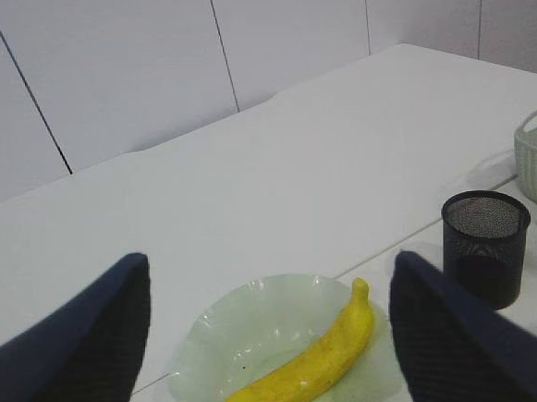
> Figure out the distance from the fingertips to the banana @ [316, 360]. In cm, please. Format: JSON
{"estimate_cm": 36.8}
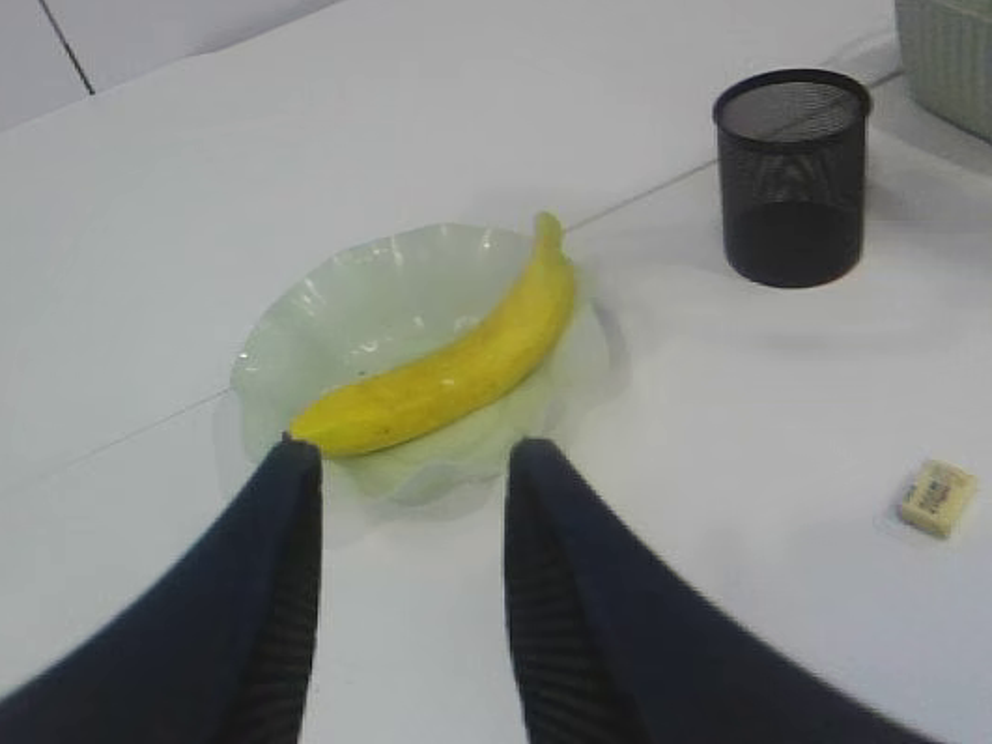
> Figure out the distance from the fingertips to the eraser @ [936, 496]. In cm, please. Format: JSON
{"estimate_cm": 38.9}
